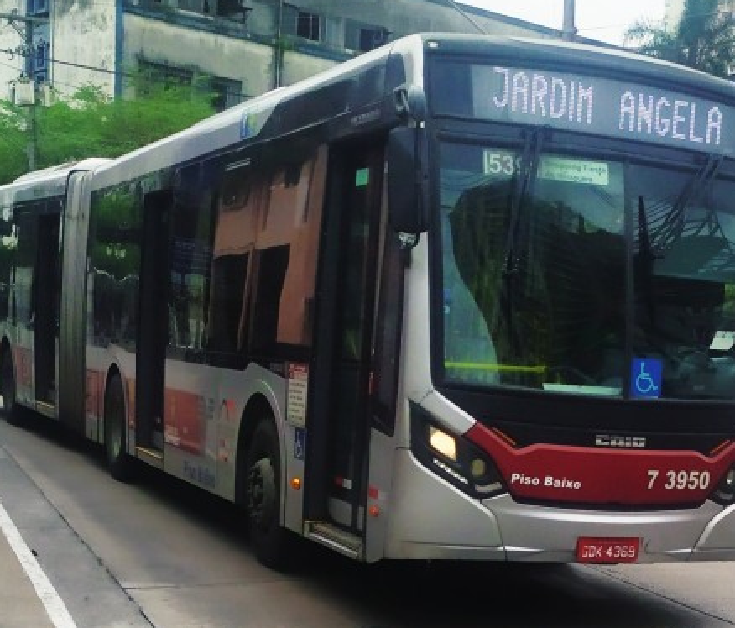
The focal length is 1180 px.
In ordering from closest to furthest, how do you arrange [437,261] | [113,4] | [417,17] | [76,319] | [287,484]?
[437,261] → [287,484] → [76,319] → [113,4] → [417,17]

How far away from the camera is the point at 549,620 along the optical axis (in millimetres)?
7549

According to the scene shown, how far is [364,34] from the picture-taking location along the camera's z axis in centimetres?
4861

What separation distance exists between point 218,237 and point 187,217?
1032 millimetres

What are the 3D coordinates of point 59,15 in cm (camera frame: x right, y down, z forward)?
(-1150, -1114, 4476)

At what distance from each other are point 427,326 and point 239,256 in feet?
10.2

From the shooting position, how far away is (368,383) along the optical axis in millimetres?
7065

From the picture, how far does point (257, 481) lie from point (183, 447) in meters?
2.00

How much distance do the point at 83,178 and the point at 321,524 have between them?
824 centimetres

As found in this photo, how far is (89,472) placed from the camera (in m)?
13.2

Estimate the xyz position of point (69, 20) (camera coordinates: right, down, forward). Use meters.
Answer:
(-10.94, -10.77, 44.01)

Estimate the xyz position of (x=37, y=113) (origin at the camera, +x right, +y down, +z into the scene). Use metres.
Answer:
(-10.52, -6.40, 38.23)

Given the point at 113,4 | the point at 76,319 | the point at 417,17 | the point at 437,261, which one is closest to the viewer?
the point at 437,261

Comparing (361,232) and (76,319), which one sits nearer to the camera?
(361,232)

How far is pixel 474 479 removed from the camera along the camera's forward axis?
6521 mm

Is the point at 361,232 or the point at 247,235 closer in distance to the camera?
the point at 361,232

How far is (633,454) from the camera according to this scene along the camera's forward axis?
6.77 meters

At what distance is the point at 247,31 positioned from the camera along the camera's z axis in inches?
1763

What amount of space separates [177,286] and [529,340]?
5.09m

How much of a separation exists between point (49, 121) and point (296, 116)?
3164cm

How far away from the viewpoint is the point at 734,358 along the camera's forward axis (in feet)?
23.4

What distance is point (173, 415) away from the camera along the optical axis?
10.8 m

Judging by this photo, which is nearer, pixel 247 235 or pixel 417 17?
pixel 247 235
